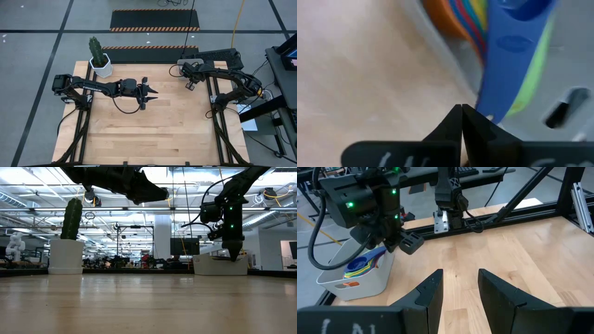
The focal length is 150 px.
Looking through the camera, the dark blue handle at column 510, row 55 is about 8.4 centimetres away.
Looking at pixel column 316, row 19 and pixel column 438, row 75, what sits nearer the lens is pixel column 316, row 19.
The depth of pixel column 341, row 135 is 13.1 centimetres.
